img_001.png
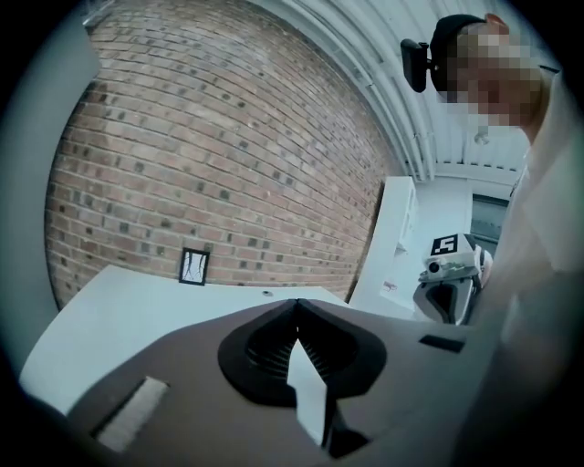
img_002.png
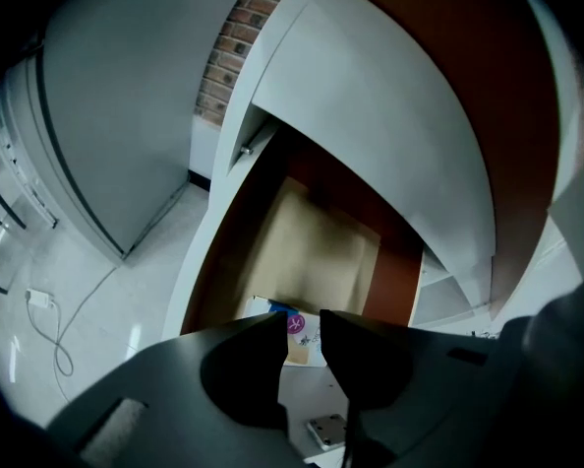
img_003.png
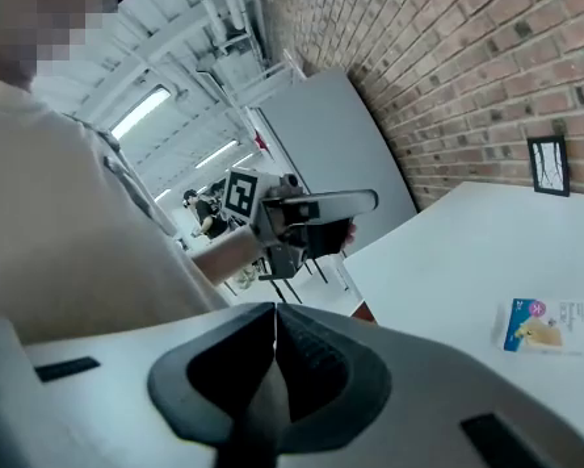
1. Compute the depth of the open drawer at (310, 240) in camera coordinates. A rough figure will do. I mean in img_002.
roughly 0.23 m
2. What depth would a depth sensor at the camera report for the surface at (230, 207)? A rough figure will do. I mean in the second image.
roughly 0.11 m
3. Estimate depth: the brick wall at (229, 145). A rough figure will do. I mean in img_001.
roughly 0.50 m
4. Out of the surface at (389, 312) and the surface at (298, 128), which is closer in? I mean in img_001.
the surface at (298, 128)
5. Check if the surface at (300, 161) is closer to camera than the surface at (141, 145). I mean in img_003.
yes
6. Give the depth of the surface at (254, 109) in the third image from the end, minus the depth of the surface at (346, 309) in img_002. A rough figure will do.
0.26 m
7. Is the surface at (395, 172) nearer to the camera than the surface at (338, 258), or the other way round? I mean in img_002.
the surface at (395, 172)
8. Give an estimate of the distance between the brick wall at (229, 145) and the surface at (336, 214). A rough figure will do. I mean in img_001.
roughly 0.79 m
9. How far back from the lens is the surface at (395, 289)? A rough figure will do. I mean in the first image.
roughly 1.40 m
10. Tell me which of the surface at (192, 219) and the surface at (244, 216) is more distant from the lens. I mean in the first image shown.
the surface at (244, 216)
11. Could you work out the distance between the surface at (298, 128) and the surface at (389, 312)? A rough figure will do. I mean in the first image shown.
roughly 1.54 m
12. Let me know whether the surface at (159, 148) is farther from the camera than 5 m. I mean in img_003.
no
